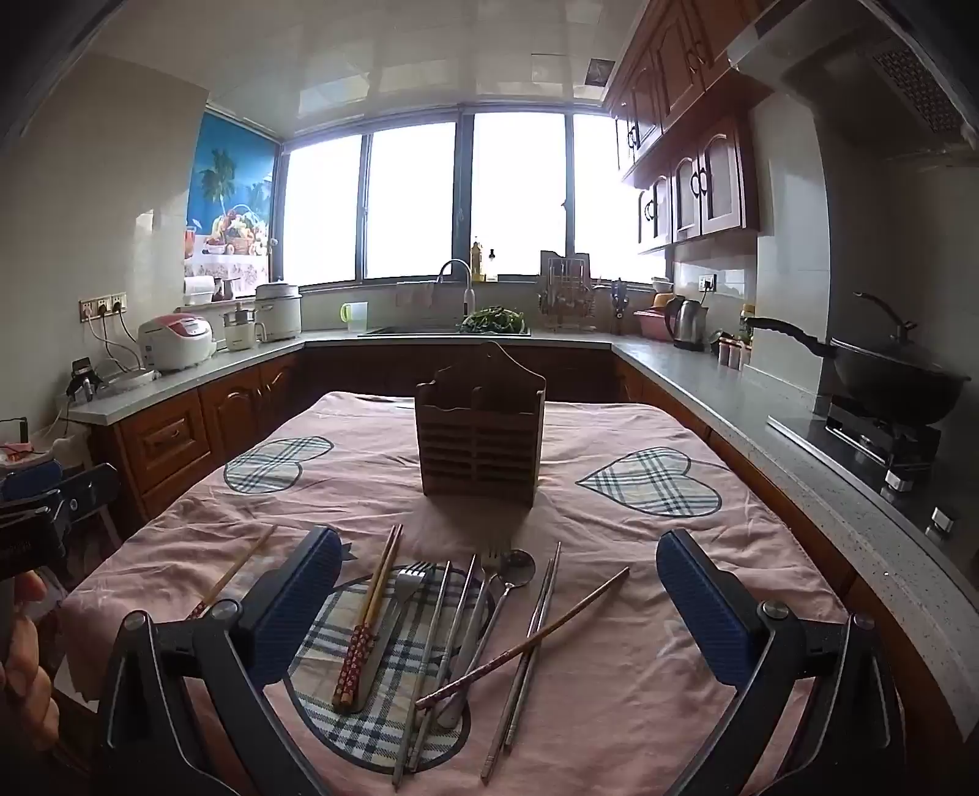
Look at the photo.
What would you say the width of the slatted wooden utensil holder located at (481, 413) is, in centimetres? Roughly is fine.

About 15 cm

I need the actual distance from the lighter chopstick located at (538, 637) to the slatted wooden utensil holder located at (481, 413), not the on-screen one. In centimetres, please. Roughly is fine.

About 25 cm

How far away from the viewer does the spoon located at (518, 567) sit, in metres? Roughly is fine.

About 0.32 m

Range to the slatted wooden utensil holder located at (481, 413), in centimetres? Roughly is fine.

About 42 cm

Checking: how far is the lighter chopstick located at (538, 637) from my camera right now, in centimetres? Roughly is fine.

About 25 cm

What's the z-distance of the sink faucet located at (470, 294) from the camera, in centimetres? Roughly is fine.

About 193 cm

